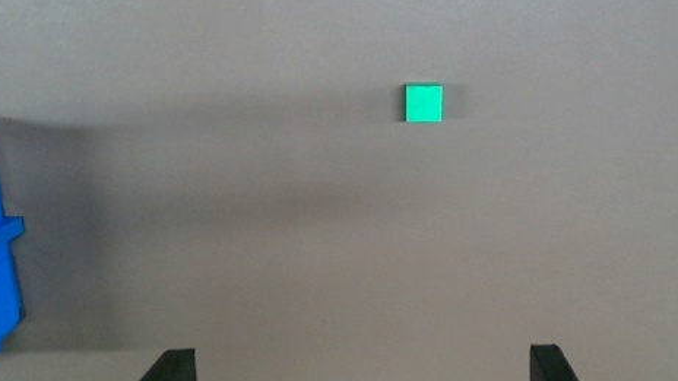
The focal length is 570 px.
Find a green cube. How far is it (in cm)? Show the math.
Position in the image: (423, 102)
Endpoints: (405, 102), (443, 102)
Apparent span = 443 − 405 = 38 px
Real span ≈ 3.8 cm
Depth = focal length × real span ÷ apparent span = 570 × 3.8 ÷ 38 = 57.0 cm
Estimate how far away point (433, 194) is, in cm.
62.2
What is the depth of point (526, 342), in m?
0.669
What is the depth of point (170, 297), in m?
0.652
